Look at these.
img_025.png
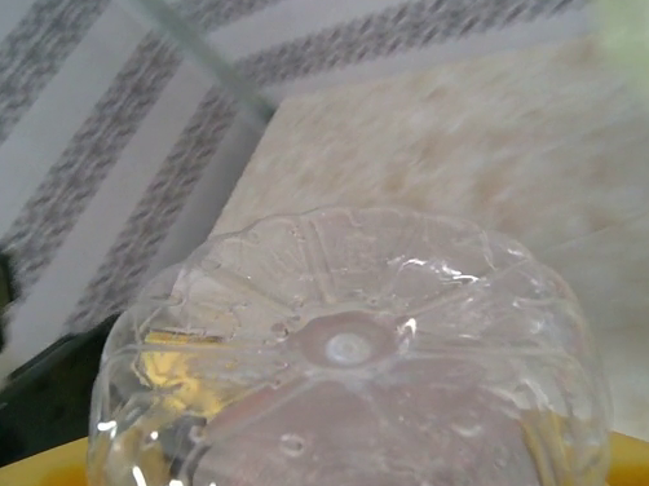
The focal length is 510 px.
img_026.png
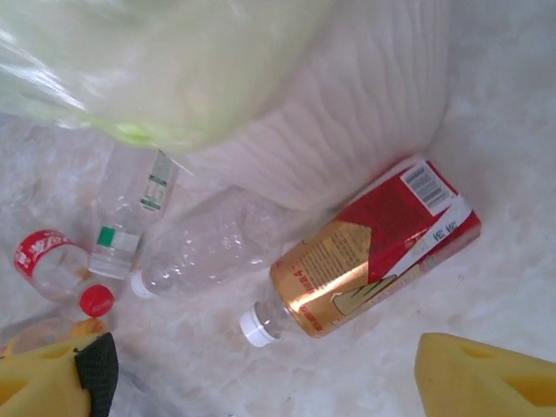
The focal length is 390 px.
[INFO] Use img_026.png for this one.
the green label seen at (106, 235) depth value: 0.39 m
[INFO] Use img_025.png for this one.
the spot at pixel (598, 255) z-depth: 0.42 m
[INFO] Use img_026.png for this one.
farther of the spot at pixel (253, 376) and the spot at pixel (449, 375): the spot at pixel (253, 376)
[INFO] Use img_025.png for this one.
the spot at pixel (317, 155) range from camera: 0.78 m
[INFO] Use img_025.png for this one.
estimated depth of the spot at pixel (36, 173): 0.74 m
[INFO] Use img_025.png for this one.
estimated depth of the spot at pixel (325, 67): 0.81 m
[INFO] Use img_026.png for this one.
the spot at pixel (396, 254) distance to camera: 0.25 m
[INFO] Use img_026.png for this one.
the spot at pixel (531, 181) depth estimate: 0.29 m
